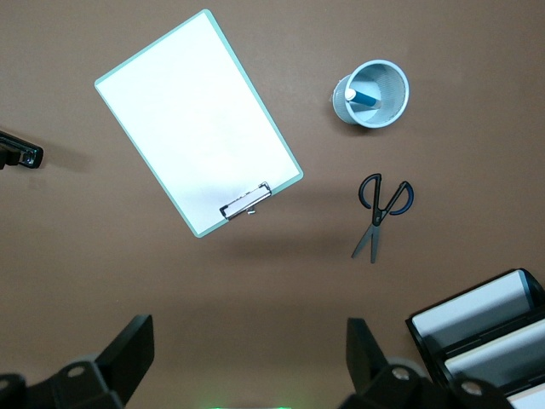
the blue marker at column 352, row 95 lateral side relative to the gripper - right
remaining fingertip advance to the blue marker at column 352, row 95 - 29 cm
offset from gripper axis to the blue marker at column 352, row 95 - 12 cm right and 17 cm up
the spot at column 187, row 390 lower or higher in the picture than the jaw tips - lower
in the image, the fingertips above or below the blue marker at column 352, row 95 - below
